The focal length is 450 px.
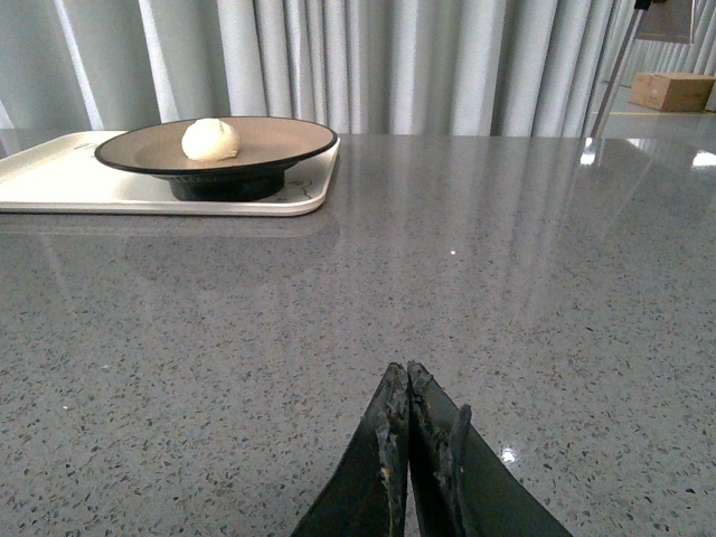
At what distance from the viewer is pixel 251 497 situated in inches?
6.55

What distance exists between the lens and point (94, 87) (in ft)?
2.18

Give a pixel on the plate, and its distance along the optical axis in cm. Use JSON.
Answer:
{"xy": [280, 140], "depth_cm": 49.4}

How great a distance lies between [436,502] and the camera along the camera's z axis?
0.07 meters

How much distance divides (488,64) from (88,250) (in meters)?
0.57

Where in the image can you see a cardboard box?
[671, 91]

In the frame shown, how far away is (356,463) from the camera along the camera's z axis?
6.8 centimetres

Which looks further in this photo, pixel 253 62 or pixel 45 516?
pixel 253 62

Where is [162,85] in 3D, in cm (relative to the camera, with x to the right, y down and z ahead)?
(-29.0, -28.0, 65.6)

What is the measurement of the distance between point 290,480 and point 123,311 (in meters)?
0.16

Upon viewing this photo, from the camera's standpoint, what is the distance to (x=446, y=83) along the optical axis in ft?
2.25

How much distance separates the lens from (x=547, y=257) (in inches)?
13.20

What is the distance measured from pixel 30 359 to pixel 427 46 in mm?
618

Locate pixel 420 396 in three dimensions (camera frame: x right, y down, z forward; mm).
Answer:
(12, 23, 84)

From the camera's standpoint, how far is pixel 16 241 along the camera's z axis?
355 millimetres

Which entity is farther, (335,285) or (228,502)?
(335,285)

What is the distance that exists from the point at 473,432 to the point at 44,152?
26.04 inches

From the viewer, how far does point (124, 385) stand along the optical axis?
0.22m

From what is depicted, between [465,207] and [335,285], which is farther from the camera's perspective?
[465,207]
